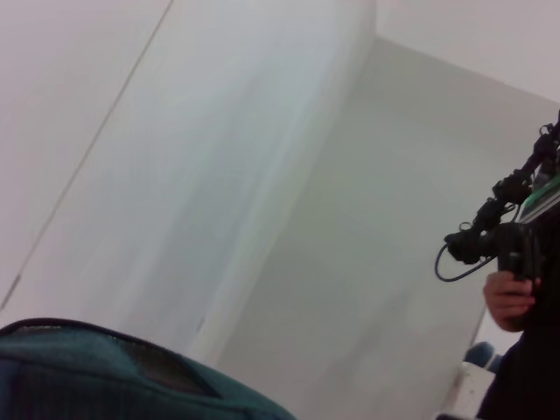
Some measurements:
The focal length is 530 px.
Distance of pixel column 42, row 154 from the lens? Give it in centimetres. Answer in a sentence. Answer: From the viewpoint of this photo, pixel column 42, row 154 is 56.5 centimeters away.
closer one? pixel column 260, row 206 / pixel column 122, row 73
Answer in a sentence. Answer: Between pixel column 260, row 206 and pixel column 122, row 73, the one that comes first in depth is pixel column 122, row 73.
What's the front-to-back distance from pixel column 27, row 27 to pixel column 196, row 158, relative to the camera? Give it in centimetres. Answer in a sentence. Answer: Behind pixel column 27, row 27, at a greater camera distance, sits pixel column 196, row 158, by 39.6 centimeters.
Judging from the image, how far is pixel column 62, row 140 from pixel column 27, row 27? Give it in centimetres. Reply in plain English. Answer: Straight-line distance, pixel column 62, row 140 to pixel column 27, row 27: 13.3 centimeters.
